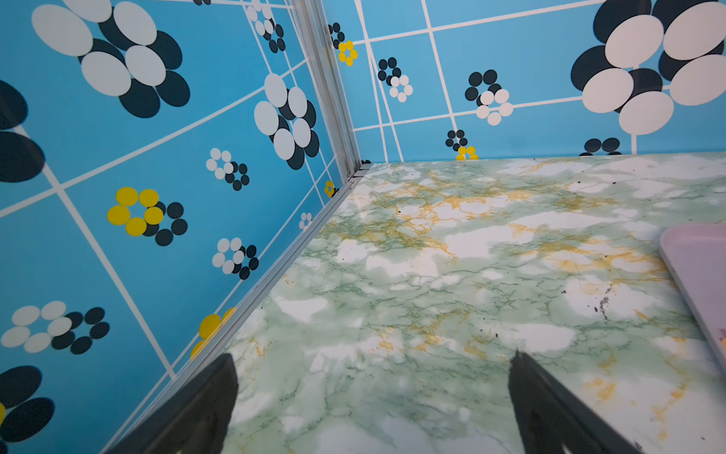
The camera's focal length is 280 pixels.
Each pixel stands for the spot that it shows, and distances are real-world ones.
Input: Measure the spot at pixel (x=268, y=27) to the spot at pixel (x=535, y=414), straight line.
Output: 48.4 cm
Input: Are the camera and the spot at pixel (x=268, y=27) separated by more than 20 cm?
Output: yes
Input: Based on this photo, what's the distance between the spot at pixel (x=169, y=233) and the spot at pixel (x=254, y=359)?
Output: 15.1 cm
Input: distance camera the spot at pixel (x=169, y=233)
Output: 29.6 cm
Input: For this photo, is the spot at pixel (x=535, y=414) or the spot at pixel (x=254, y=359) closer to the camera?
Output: the spot at pixel (x=535, y=414)
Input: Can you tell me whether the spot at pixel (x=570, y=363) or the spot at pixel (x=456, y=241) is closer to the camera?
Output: the spot at pixel (x=570, y=363)
